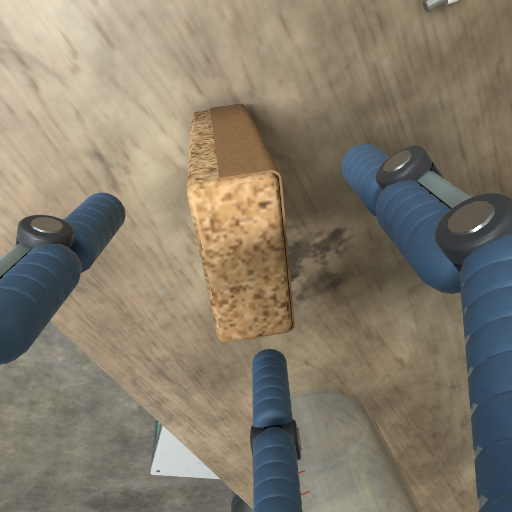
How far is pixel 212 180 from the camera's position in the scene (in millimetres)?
128

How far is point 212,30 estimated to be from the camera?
0.20 meters

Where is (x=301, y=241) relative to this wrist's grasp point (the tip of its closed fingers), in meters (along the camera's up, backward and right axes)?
(0.012, -0.099, 0.032)

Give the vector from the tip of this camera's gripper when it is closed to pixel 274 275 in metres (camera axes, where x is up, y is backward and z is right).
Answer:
(-0.004, 0.023, 0.010)

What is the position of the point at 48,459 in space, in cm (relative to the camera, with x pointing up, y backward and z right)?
(-77.0, -162.3, -78.5)

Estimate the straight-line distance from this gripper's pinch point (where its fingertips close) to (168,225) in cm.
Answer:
9.8

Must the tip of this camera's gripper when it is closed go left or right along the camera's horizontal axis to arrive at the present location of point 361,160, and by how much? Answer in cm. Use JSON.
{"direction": "right", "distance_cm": 3.8}

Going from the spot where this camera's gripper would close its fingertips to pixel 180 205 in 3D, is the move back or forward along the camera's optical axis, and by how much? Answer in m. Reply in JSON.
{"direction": "forward", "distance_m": 0.078}

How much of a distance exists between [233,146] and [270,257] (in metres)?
0.04

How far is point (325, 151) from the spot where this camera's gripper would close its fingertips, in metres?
0.10

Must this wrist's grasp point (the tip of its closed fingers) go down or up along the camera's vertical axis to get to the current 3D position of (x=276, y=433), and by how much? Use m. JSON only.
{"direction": "down", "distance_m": 0.061}

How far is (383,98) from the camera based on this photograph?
229 millimetres

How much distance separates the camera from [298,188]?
248 millimetres

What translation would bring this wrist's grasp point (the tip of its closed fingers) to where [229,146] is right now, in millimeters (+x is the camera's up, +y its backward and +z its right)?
(42, 13, -5)

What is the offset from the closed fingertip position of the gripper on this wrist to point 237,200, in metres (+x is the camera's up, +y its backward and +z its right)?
(0.020, 0.038, -0.001)

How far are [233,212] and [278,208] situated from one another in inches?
0.56

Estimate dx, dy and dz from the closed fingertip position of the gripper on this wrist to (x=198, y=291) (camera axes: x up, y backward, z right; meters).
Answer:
(-0.020, -0.109, -0.033)

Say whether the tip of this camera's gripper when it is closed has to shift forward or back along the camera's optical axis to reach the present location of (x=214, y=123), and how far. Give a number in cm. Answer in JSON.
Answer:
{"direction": "forward", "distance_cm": 2.1}

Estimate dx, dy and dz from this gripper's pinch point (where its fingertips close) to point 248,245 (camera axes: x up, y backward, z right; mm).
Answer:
(6, 29, 2)
